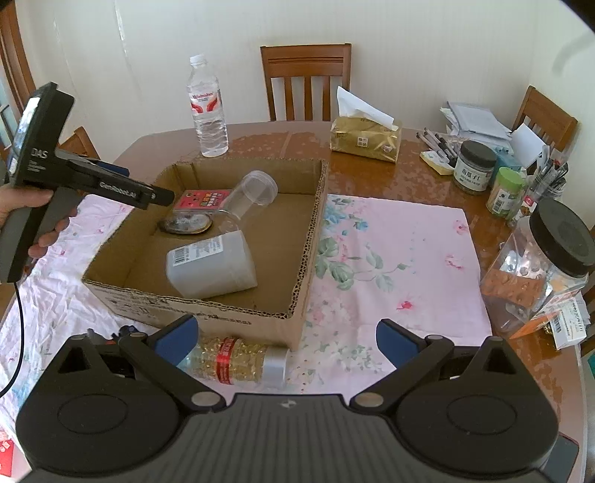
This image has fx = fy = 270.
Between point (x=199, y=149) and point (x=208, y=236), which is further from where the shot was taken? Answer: point (x=199, y=149)
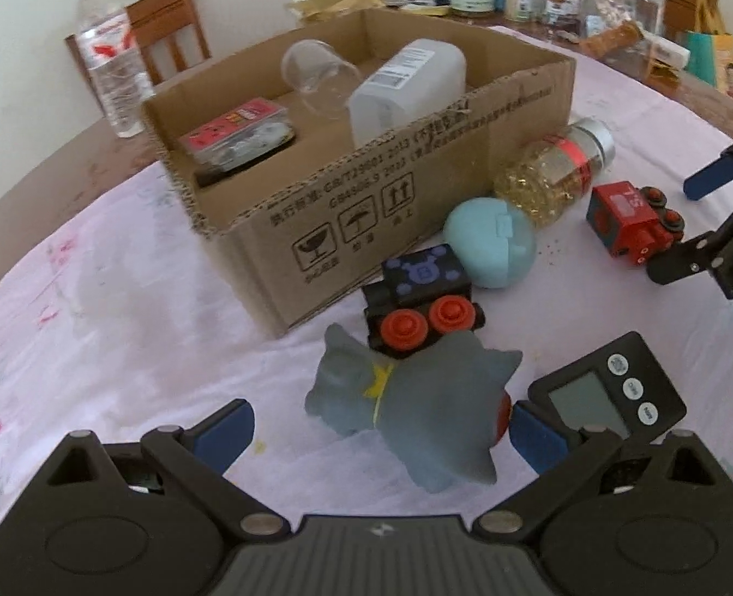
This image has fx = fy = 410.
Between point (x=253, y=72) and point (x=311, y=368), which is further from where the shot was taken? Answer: point (x=253, y=72)
